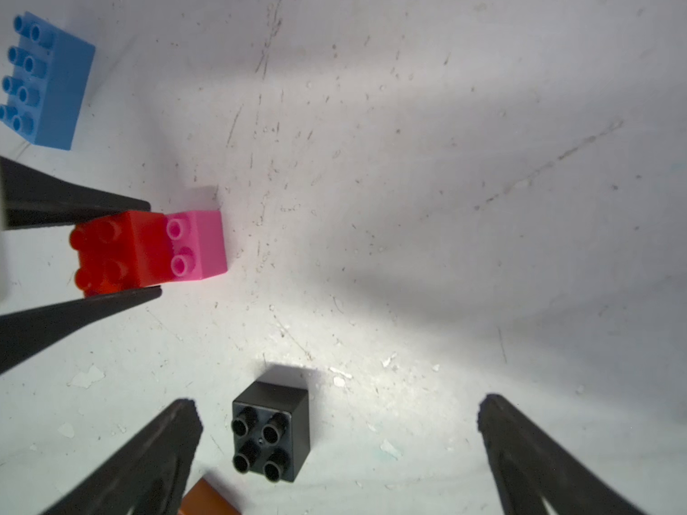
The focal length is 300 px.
<question>distance camera the black brick @ (272, 426)</question>
<answer>Close to 13.3 centimetres.</answer>
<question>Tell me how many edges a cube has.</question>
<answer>A cube has 12 edges.</answer>
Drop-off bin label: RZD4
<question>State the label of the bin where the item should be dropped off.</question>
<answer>The drop-off bin label is RZD4.</answer>
<question>Check the length of the blue brick @ (45, 80).</question>
<answer>Around 6.3 centimetres long.</answer>
<question>need distance the blue brick @ (45, 80) to the black brick @ (272, 426)</question>
<answer>21.4 centimetres or so.</answer>
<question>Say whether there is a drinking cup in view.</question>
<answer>No, there is no drinking cup in view.</answer>
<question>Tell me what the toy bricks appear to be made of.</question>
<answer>Hard plastic</answer>
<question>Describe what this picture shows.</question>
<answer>Several colorful studded toy bricks sit on a scuffed pale surface, with dark gripper fingers and other dark parts reaching in from the edges.</answer>
